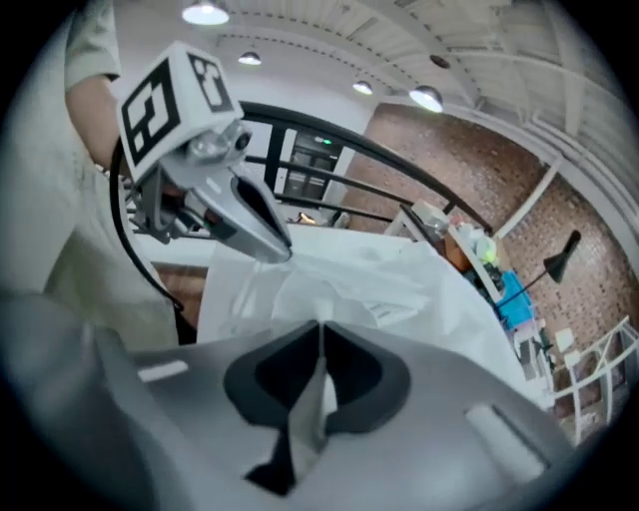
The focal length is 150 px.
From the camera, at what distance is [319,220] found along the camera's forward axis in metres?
5.823

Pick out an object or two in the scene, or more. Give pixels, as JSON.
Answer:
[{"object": "cloth", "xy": [378, 284]}]

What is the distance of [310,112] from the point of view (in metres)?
4.002

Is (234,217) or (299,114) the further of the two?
(299,114)

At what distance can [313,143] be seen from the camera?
499.8cm

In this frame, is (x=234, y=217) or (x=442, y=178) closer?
(x=234, y=217)

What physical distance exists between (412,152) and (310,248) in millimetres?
4244

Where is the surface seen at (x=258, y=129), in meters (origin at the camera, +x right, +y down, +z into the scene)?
(-1.893, -3.554, 3.590)

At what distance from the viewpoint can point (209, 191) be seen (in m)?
0.089

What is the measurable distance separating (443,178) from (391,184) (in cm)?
148.5

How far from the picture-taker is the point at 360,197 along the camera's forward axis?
4.849m

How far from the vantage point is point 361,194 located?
4805 millimetres

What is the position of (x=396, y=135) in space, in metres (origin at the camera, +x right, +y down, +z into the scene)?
(2.170, -3.267, 3.463)

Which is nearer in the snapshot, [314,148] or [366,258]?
[366,258]

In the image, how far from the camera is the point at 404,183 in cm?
327.9

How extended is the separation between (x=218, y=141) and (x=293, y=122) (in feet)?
1.916

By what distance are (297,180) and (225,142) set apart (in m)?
6.513

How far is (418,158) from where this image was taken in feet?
9.421
